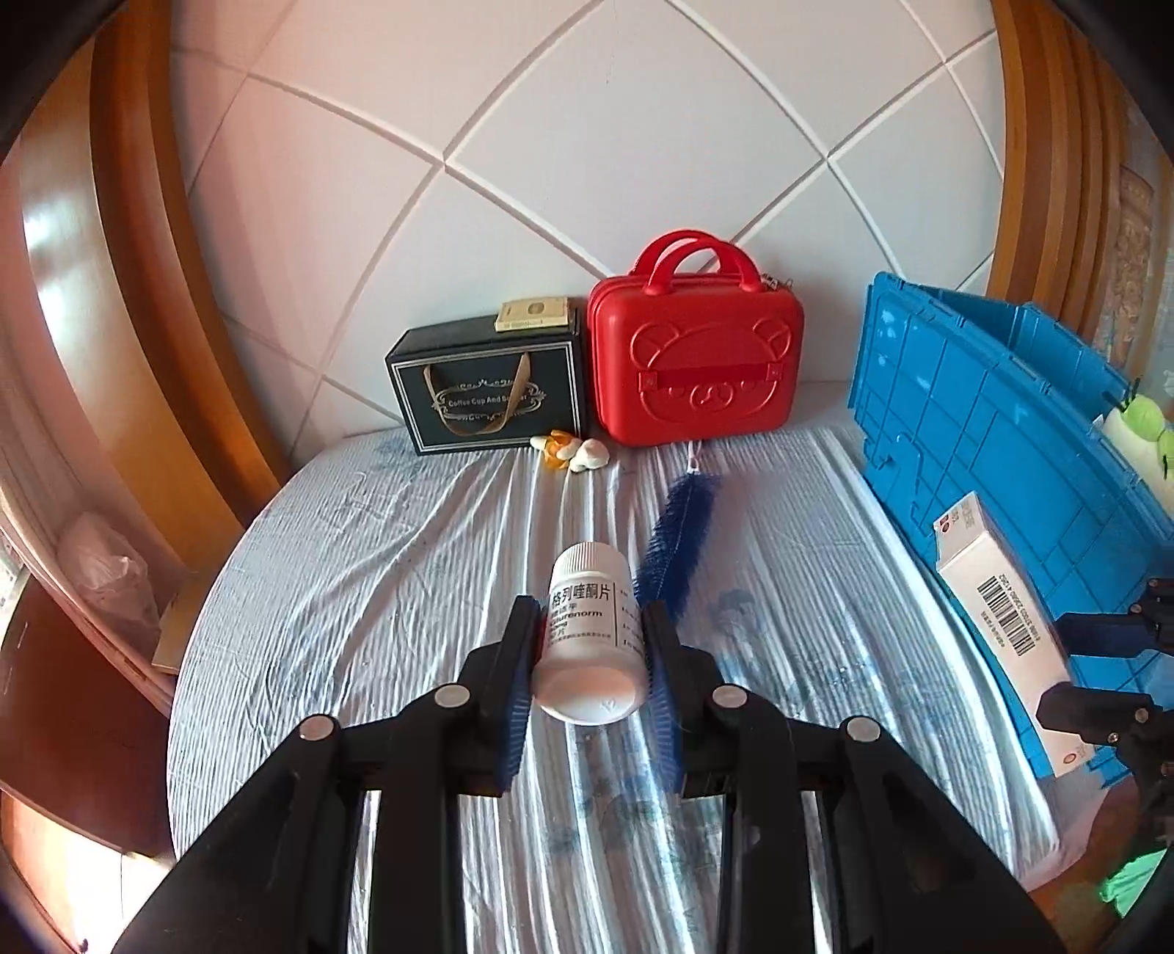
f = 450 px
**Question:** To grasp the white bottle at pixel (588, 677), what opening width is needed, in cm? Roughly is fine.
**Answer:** 2cm

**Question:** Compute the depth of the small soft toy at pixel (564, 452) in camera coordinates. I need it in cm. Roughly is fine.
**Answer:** 62cm

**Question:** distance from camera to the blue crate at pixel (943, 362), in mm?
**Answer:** 325mm

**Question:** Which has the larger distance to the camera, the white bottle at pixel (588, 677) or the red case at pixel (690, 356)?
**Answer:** The red case

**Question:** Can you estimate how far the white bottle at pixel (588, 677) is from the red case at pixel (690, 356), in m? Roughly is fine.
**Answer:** 0.52m

